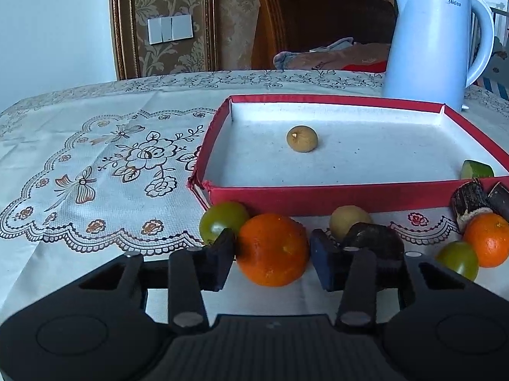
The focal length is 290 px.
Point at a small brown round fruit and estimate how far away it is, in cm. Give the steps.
Position in the image: (302, 138)
Edge pixels: (286, 138), (317, 138)
Apparent span = 317 - 286 = 31 px
Physical span ≈ 3.2 cm
Distance from the camera = focal length * physical span / apparent span = 290 * 3.2 / 31 = 29.9 cm
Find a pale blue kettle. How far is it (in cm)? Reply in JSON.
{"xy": [431, 41], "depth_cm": 36.3}
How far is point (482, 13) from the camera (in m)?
0.346
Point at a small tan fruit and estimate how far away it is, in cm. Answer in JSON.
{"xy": [344, 216], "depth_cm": 18.6}
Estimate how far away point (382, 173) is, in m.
0.271
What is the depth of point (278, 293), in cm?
16.0
